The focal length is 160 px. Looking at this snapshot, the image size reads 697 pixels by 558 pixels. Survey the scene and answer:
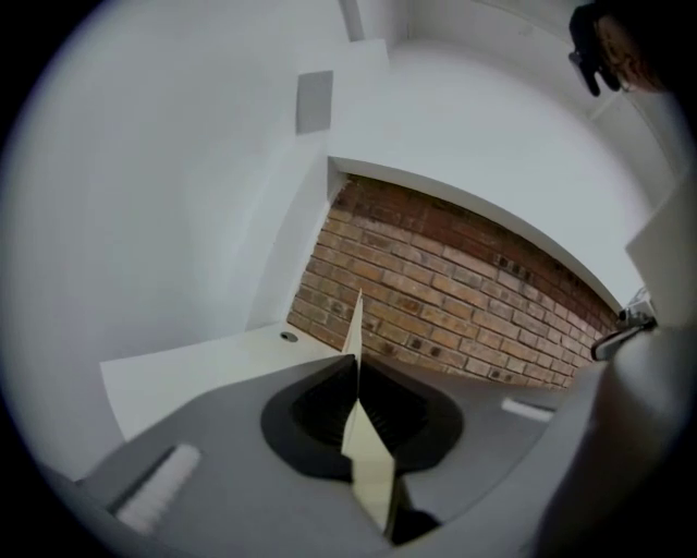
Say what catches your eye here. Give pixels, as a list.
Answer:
- cover (369, 459)

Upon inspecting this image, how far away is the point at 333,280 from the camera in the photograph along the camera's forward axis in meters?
0.63

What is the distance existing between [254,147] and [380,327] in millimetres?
732

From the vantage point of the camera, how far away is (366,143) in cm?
48.5

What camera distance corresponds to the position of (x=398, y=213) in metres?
0.60

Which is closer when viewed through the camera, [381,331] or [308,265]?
[381,331]

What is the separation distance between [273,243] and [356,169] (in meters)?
0.41

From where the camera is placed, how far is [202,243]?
359mm

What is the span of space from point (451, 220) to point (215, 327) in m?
0.96

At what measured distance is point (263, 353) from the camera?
396mm

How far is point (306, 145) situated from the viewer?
1.593ft

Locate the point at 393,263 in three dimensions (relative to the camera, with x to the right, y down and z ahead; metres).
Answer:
(0.159, -0.049, 0.591)

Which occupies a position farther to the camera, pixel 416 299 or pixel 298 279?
pixel 298 279

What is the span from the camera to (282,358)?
0.42 metres

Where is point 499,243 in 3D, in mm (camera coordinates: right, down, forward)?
(585, -130, 507)

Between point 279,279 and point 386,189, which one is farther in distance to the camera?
point 386,189

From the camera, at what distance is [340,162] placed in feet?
1.79

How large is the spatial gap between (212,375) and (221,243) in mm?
367
